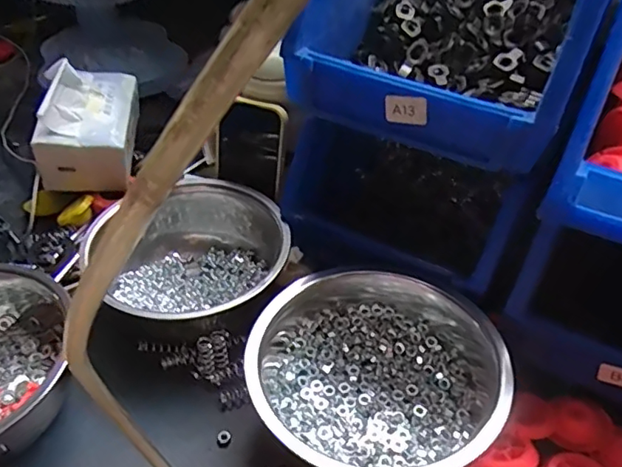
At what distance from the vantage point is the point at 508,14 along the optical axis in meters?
0.49

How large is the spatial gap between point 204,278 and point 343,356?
0.567 feet

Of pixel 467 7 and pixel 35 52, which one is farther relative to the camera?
pixel 35 52

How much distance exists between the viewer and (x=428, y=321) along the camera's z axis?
0.47 metres

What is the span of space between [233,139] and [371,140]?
0.33 metres

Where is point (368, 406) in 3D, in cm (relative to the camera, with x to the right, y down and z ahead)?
(4.7, 14.1, 43.4)

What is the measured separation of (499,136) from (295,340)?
0.741 feet

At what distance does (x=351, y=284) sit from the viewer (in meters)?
0.48

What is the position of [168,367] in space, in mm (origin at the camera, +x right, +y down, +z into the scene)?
(-126, 118, 466)

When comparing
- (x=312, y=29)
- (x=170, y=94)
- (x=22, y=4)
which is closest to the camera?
(x=312, y=29)

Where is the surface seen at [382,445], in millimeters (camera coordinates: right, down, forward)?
(53, 159, 398)

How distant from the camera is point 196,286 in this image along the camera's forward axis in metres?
0.54

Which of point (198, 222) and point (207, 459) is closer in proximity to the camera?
point (207, 459)

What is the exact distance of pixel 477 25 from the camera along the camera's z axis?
0.50m

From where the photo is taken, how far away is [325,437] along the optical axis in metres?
0.40

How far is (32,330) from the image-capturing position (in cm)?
47.8

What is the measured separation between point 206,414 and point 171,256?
7.57 inches

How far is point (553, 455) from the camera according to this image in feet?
1.30

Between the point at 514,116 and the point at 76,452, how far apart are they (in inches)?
15.76

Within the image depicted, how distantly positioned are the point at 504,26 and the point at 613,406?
33.1cm

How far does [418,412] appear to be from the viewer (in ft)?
1.40

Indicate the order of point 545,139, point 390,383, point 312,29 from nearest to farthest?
point 545,139 → point 312,29 → point 390,383

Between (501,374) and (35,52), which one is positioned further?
(35,52)
